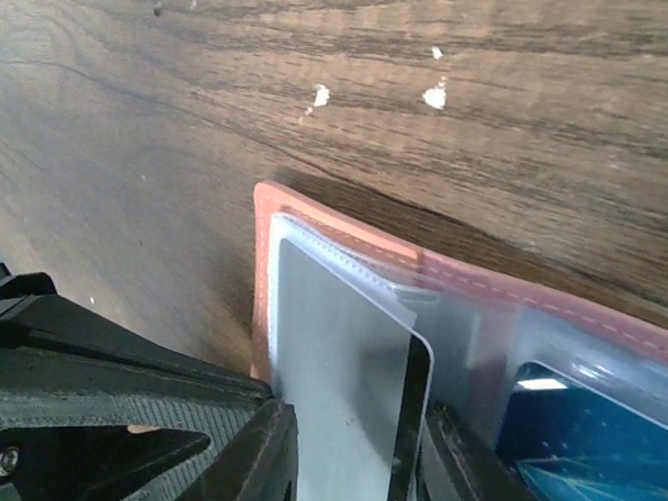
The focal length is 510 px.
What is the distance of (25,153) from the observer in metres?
0.35

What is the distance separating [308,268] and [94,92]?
17.4cm

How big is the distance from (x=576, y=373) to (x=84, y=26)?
0.818ft

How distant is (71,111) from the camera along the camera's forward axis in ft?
0.86

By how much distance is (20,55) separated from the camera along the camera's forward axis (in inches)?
12.97

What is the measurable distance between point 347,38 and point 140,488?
12.2 cm

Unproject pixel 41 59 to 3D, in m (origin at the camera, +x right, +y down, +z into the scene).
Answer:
(-0.167, -0.110, 0.294)

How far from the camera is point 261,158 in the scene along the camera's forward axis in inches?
5.51

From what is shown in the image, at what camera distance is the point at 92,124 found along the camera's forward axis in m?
0.24

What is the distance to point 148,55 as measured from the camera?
7.31 inches

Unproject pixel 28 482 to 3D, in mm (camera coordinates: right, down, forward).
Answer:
(-77, 59, 131)

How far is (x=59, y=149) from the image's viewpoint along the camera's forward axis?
288 mm

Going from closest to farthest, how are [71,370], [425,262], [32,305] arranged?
1. [425,262]
2. [71,370]
3. [32,305]

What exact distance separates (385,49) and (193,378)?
0.09 metres

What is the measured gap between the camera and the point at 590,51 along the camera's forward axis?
0.07 meters

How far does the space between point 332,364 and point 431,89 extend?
0.199ft

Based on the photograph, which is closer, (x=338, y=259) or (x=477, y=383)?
(x=477, y=383)

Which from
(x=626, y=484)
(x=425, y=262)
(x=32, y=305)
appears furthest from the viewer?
(x=32, y=305)

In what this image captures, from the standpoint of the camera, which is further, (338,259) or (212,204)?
(212,204)

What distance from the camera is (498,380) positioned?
0.08 metres

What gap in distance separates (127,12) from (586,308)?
0.636ft

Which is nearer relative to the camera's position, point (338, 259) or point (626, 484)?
point (626, 484)

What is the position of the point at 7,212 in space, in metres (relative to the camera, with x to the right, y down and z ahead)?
(-0.273, -0.032, 0.431)
